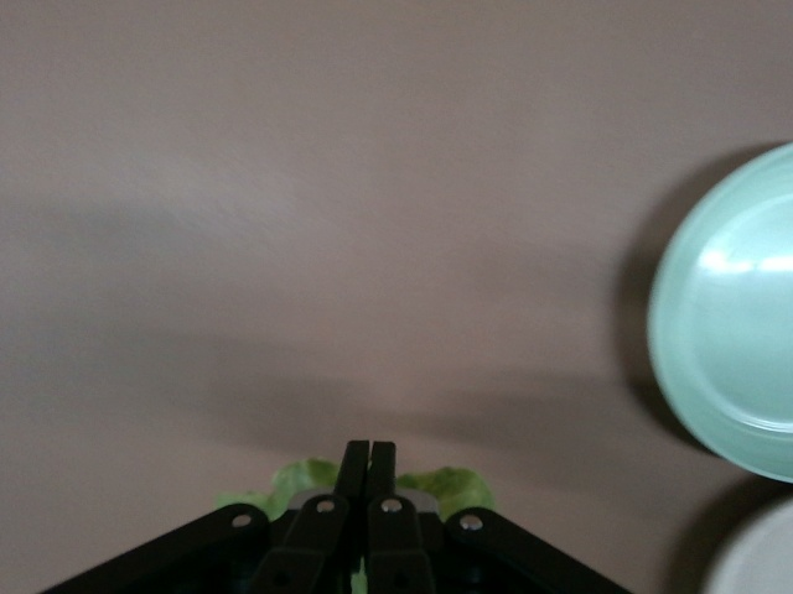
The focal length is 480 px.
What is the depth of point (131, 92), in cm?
30.0
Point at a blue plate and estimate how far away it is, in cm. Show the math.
Pixel: (720, 333)
Opposite edges: (720, 183), (720, 454)
Apparent size = 454 - 183 = 271 px
Physical size: about 15.7 cm
Depth = focal length * physical size / apparent size = 480 * 15.7 / 271 = 27.8 cm
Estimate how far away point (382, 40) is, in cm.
28.5
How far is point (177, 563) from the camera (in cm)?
9.4
